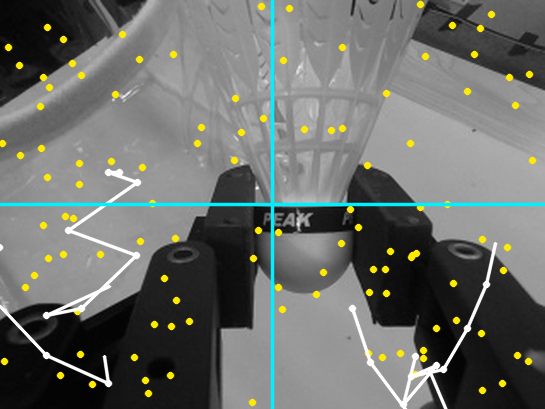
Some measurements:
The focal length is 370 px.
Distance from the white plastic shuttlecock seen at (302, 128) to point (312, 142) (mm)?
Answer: 4
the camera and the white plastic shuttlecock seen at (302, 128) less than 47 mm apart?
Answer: no
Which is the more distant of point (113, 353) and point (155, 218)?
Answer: point (155, 218)
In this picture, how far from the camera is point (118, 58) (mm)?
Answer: 89
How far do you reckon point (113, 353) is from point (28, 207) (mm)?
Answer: 323
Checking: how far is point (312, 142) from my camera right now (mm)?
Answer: 85
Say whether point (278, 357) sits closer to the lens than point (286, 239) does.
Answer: no
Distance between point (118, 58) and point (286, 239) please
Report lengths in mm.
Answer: 60
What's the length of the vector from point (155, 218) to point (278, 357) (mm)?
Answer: 146
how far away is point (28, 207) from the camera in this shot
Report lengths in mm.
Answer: 327
